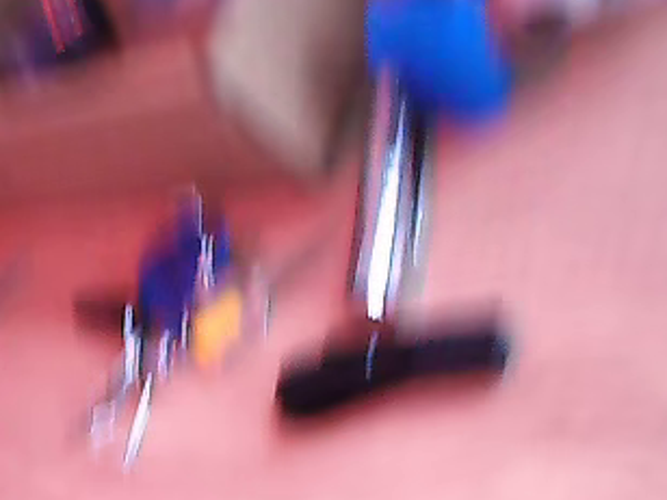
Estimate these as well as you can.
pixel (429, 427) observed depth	0.259 m.
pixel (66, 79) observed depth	0.449 m.
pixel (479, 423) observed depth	0.251 m.
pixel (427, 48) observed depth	0.285 m.
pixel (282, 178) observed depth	0.334 m.
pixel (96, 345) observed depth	0.355 m.
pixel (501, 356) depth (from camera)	0.249 m.
